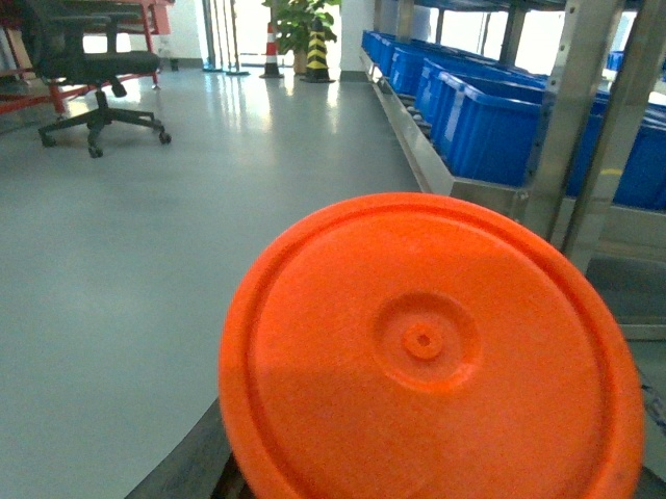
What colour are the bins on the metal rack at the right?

The bins on the rack are blue.

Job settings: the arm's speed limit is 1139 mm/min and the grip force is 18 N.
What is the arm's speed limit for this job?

The arm's speed limit is 1139 mm/min.

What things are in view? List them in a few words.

Round lid-like object, office chair, bins, metal rack, plant, striped cones

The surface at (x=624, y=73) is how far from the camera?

About 615 millimetres.

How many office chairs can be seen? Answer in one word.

One

